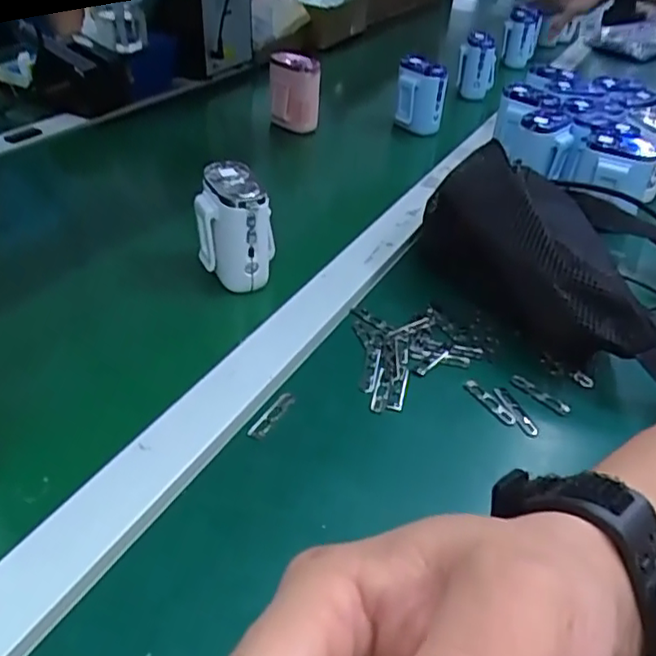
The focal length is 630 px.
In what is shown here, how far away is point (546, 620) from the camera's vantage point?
4.71 inches

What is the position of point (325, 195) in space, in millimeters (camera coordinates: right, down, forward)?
(-3, -190, 904)

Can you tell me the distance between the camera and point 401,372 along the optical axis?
1.424 ft

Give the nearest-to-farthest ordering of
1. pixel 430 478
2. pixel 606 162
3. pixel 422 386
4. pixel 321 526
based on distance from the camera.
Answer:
pixel 321 526 < pixel 430 478 < pixel 422 386 < pixel 606 162

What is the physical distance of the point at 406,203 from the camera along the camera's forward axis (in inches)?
25.08

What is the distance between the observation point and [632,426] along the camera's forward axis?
1.343 feet

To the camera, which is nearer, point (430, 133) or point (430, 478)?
point (430, 478)

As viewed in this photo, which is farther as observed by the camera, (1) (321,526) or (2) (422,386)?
(2) (422,386)

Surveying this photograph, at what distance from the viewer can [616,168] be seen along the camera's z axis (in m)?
0.589

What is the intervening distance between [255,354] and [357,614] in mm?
307

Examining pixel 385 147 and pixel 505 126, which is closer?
pixel 505 126

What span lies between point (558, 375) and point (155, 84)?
683 mm

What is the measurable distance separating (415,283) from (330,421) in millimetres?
176

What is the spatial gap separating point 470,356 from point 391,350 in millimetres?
59

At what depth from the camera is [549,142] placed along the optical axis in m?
0.640

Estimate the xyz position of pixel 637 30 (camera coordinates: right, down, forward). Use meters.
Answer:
(0.547, -0.525, 1.108)

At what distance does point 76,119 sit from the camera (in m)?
0.778

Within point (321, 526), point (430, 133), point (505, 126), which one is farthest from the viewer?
point (430, 133)

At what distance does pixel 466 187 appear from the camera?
53.4 centimetres

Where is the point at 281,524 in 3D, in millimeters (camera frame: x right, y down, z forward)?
(-25, 104, 331)

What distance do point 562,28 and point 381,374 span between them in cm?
101.0

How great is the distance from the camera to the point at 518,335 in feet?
1.541

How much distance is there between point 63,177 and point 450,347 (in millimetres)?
561
